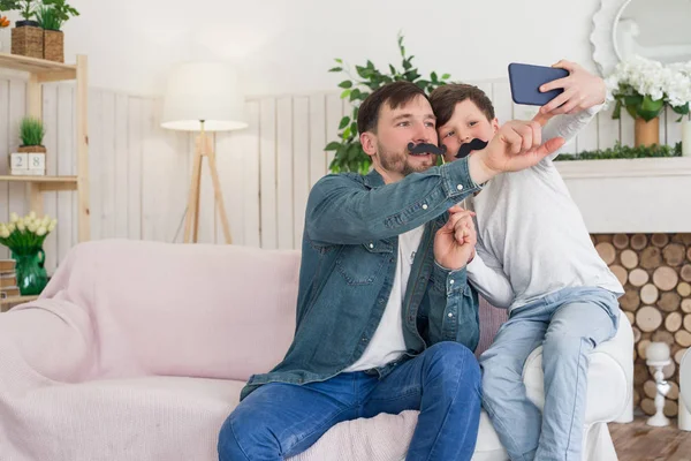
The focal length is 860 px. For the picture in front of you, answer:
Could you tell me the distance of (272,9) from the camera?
4.48 metres

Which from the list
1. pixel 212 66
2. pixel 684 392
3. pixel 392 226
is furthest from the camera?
pixel 212 66

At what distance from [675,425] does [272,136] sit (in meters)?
2.37

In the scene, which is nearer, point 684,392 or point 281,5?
point 684,392

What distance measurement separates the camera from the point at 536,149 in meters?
1.71

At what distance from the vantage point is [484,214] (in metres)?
2.11

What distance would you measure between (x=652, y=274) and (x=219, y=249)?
195cm

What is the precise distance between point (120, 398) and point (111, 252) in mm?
634

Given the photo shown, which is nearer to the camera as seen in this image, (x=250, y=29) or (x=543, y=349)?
(x=543, y=349)

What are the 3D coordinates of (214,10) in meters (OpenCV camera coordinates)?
(-0.70, -1.17, 4.59)

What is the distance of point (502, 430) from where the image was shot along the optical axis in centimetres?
179

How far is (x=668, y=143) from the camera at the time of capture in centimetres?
361

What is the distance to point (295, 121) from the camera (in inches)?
174

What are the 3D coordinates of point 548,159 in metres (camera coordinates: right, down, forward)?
(0.49, -0.17, 2.08)

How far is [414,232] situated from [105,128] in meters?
2.65

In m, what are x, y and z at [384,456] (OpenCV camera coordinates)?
(0.08, 0.48, 1.83)

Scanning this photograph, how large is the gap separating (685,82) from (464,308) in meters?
1.89

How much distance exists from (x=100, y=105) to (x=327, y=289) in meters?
2.62

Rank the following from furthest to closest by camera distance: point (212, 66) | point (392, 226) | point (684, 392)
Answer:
1. point (212, 66)
2. point (684, 392)
3. point (392, 226)

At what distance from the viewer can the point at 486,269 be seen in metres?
2.01

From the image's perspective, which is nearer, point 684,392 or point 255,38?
point 684,392

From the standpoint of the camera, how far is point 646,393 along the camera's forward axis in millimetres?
3641

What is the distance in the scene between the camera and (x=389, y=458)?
183cm
